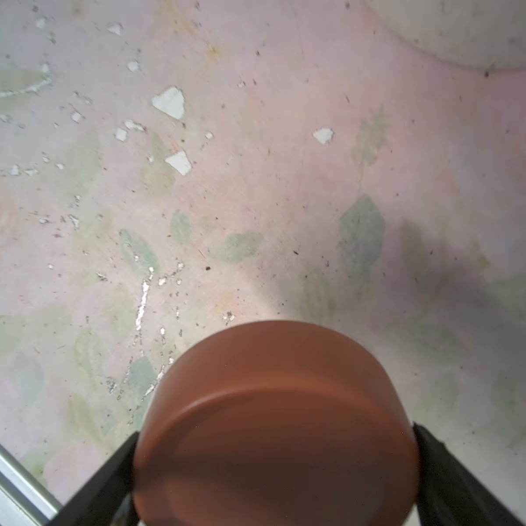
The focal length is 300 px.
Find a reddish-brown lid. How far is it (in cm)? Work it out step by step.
Location: (276, 439)
Endpoints: (143, 423), (409, 423)
Span in pixels = 409 - 143 = 266 px
True span ≈ 6.7 cm
Distance from the camera = focal length × true span / span in pixels = 300 × 6.7 / 266 = 7.6 cm
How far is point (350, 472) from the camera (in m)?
0.07
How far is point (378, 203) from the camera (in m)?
0.20
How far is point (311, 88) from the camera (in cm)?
19.4
